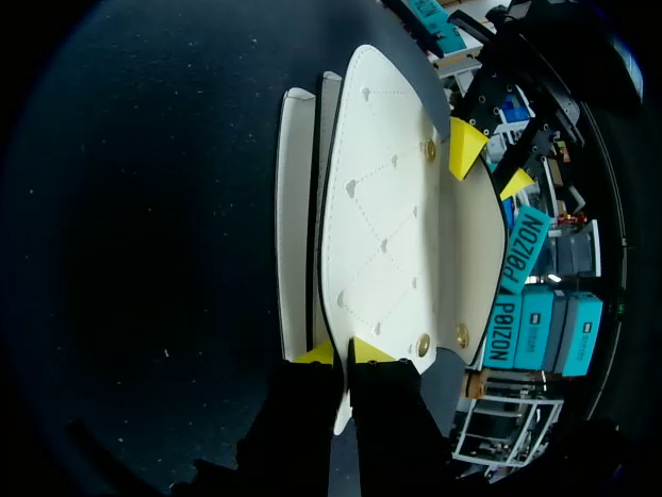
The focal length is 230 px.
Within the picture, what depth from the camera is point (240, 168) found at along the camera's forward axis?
9.8cm

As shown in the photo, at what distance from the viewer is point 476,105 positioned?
10.1 centimetres

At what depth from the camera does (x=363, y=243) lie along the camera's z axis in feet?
0.374

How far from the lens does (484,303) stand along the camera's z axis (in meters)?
0.132

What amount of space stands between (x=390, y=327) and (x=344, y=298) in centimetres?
5.0

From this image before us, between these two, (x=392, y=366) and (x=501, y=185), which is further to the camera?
(x=501, y=185)

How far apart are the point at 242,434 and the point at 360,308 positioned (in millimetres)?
98

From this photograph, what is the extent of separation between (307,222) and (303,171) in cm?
3.0

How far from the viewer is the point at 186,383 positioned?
0.232 ft

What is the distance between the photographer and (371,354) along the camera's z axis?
8.9cm

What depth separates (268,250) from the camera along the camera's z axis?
108 mm

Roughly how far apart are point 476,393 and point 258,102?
3.811 feet

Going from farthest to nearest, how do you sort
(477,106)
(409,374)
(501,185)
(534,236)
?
(534,236), (501,185), (477,106), (409,374)

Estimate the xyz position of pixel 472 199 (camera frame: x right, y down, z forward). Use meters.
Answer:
(0.102, -0.037, 0.139)

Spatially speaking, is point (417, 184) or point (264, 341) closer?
point (264, 341)

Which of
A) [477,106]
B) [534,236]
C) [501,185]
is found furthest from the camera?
[534,236]

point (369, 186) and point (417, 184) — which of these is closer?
point (369, 186)

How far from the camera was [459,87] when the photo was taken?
2.228 metres

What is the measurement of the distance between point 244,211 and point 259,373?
79 millimetres

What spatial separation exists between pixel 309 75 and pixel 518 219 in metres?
0.915

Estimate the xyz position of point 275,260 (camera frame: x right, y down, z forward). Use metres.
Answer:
(-0.028, 0.006, 0.110)

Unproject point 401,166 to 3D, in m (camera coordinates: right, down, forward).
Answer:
(0.046, -0.055, 0.137)

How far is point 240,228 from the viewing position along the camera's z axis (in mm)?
98
